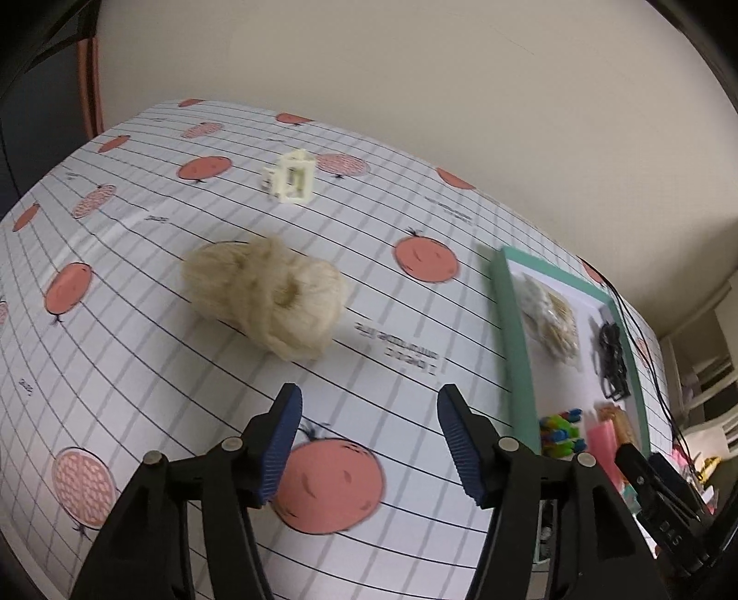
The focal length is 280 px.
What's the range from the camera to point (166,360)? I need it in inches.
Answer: I'd estimate 6.1 in.
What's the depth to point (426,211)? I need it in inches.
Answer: Depth: 12.2 in.
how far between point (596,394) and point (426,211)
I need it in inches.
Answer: 11.4 in or so.
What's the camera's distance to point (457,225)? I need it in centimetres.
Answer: About 31.1 cm.
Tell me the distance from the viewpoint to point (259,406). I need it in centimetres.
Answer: The depth is 15.9 cm.
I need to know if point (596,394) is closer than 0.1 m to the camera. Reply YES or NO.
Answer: NO
